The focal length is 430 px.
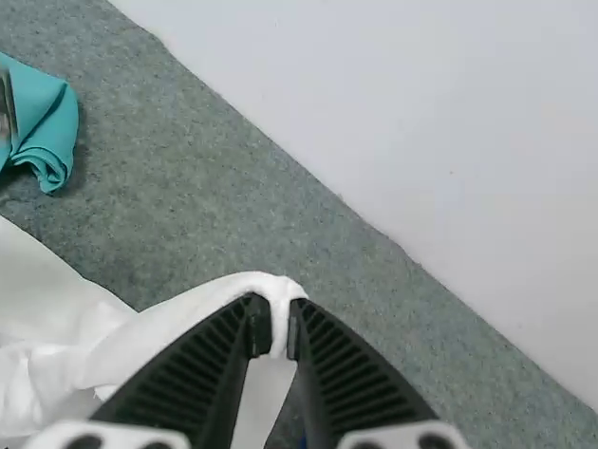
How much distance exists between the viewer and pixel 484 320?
0.580m

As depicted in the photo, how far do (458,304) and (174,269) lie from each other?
1.242 feet

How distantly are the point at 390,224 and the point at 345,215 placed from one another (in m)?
0.072

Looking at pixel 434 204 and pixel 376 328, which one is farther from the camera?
pixel 434 204

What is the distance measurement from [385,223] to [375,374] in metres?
0.503

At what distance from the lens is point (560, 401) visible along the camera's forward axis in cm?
56.7

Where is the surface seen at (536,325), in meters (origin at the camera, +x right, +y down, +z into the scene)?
(0.327, 0.138, 0.585)

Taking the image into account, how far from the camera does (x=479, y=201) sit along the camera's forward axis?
1.709ft

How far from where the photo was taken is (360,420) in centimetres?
8.3

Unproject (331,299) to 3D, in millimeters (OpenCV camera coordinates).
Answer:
(36, 82, 468)

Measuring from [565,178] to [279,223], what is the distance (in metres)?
0.321

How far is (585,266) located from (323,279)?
32.1 cm

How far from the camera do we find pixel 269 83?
54.6cm

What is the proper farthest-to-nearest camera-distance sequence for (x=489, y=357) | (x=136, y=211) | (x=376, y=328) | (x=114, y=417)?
1. (x=489, y=357)
2. (x=376, y=328)
3. (x=136, y=211)
4. (x=114, y=417)

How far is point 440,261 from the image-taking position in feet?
1.935

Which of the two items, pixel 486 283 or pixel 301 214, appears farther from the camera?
pixel 486 283

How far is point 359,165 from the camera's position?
1.833 ft

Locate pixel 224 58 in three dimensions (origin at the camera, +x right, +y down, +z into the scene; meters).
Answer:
(-0.095, -0.213, 0.551)

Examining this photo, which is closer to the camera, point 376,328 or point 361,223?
point 376,328

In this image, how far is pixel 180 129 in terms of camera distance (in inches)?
19.58

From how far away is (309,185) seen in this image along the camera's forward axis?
55.5 cm

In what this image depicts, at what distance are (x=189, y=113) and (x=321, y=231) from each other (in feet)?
0.699

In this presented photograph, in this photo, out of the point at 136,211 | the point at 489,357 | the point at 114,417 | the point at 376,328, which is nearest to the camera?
the point at 114,417
